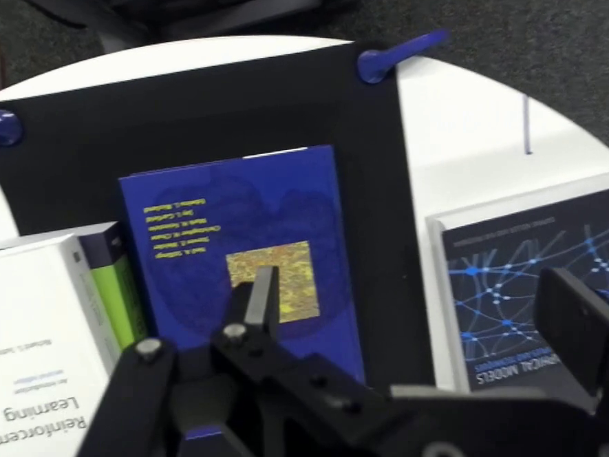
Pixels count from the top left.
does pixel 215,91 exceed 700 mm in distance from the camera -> No.
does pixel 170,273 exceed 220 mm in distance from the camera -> Yes.
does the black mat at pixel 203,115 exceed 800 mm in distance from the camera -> No.
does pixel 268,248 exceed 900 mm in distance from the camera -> No.
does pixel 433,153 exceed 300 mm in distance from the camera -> Yes.
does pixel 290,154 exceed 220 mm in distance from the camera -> Yes.
